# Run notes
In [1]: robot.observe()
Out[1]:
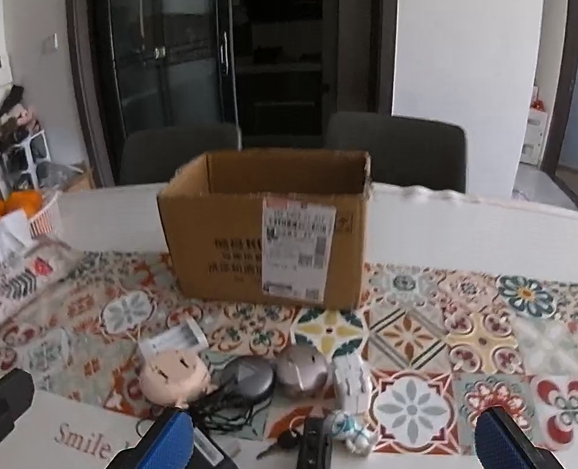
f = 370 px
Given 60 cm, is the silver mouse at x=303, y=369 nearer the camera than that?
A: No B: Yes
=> B
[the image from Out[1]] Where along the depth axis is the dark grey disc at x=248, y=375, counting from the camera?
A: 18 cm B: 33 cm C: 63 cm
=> B
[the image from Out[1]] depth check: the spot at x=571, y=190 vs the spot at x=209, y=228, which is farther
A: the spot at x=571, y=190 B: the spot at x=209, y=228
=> A
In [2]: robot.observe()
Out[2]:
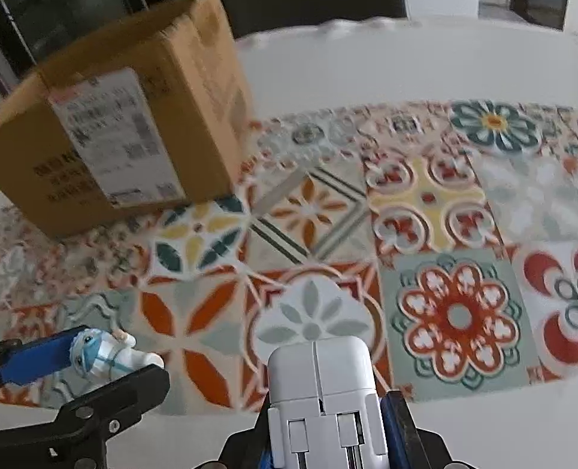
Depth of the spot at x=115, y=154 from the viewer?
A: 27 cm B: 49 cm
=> A
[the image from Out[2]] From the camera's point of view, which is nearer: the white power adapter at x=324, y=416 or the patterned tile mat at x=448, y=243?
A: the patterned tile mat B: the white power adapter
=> B
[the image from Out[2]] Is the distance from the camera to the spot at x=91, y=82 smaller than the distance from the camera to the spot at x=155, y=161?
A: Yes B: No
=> A
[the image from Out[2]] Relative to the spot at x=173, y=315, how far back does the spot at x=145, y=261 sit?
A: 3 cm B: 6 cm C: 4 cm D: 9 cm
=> C
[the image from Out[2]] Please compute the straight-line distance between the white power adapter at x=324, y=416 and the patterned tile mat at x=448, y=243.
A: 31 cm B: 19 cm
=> B
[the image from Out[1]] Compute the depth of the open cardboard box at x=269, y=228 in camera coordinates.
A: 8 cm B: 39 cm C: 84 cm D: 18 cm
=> B
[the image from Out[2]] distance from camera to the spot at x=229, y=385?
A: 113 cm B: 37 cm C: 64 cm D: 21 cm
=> D
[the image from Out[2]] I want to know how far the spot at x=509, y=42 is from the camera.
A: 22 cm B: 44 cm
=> B
